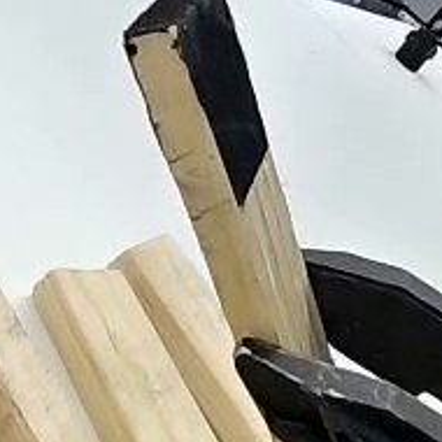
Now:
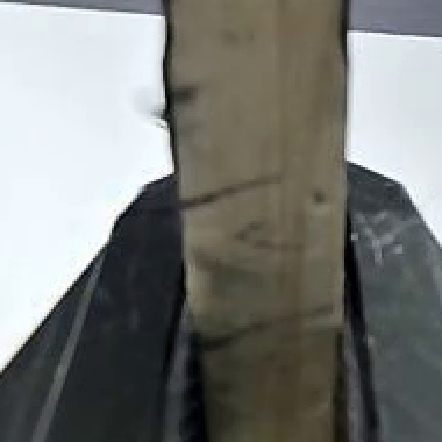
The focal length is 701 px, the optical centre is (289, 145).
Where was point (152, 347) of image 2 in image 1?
on the gripper
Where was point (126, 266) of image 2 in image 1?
on the gripper
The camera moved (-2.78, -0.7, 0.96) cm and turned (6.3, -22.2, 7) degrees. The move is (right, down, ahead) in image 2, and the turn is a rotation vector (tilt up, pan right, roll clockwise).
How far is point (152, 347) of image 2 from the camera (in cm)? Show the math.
Same point in image 1: it moves with the camera, so can't triangulate
Depth ≈ 6.0 cm
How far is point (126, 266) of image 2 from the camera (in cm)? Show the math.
Same point in image 1: it moves with the camera, so can't triangulate
Depth ≈ 6.8 cm
